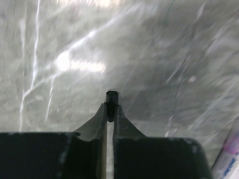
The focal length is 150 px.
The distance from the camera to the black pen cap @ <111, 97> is 14.3 cm.
